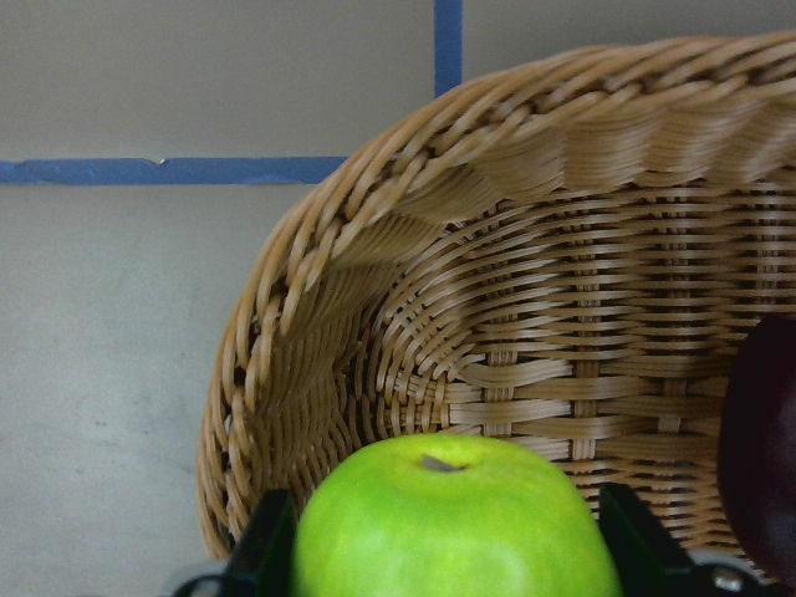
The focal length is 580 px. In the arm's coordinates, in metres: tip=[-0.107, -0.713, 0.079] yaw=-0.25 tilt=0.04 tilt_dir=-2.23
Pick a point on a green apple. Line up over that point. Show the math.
Green apple: at (432, 515)
Where the gripper would land: (443, 506)
Gap right in the picture ≈ -0.003 m
Gap up in the picture ≈ 0.014 m
Picture right, in the arm's axes = (cos(yaw), sin(yaw)) = (cos(-0.25), sin(-0.25)) = (0.969, -0.247)
Picture up, in the arm's axes = (-sin(yaw), cos(yaw)) = (0.247, 0.969)
Move = gap right × picture right + gap up × picture up = -0.003 × (0.969, -0.247) + 0.014 × (0.247, 0.969) = (0.001, 0.014) m
New position = tip + move = (-0.107, -0.713) + (0.001, 0.014) = (-0.106, -0.699) m
Length of the move = √(0.001² + 0.014²) = 0.014 m
Lined up before moving (within 0.02 m)? 0.014 < 0.02, so yes
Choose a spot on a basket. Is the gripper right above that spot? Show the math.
Basket: at (540, 268)
Where the gripper would land: (443, 506)
Gap right in the picture ≈ 0.039 m
Gap up in the picture ≈ 0.059 m
Picture right, in the arm's axes = (cos(yaw), sin(yaw)) = (cos(-0.25), sin(-0.25)) = (0.969, -0.247)
Picture up, in the arm's axes = (-sin(yaw), cos(yaw)) = (0.247, 0.969)
Move = gap right × picture right + gap up × picture up = 0.039 × (0.969, -0.247) + 0.059 × (0.247, 0.969) = (0.052, 0.048) m
New position = tip + move = (-0.107, -0.713) + (0.052, 0.048) = (-0.055, -0.665) m
Length of the move = √(0.052² + 0.048²) = 0.071 m
Lined up (within 0.02 m)? 0.071 ≥ 0.02, so no
